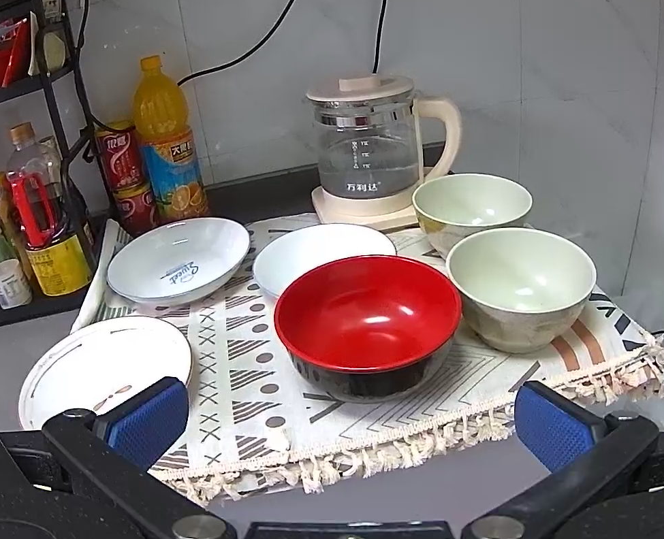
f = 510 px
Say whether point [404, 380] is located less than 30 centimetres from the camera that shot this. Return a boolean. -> False
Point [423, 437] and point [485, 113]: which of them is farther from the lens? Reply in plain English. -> Point [485, 113] is farther.
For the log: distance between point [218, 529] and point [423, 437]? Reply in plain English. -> It's about 40.6 centimetres.
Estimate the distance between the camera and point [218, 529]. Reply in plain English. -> Depth: 5.6 centimetres.
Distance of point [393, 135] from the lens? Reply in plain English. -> It's about 64.6 centimetres away.
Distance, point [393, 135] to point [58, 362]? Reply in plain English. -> They're about 50.0 centimetres apart.
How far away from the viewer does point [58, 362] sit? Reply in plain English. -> Looks like 50.5 centimetres.
